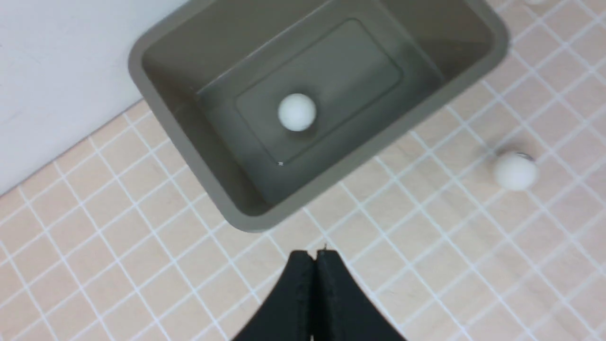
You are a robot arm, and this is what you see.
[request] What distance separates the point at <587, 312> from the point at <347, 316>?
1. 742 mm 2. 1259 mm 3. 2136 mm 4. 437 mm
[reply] 4
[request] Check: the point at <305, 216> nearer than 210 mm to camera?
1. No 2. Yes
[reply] 1
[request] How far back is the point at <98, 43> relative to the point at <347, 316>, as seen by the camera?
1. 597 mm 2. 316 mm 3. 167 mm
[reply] 2
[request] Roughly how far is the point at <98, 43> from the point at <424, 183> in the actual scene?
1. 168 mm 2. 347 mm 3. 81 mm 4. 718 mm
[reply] 2
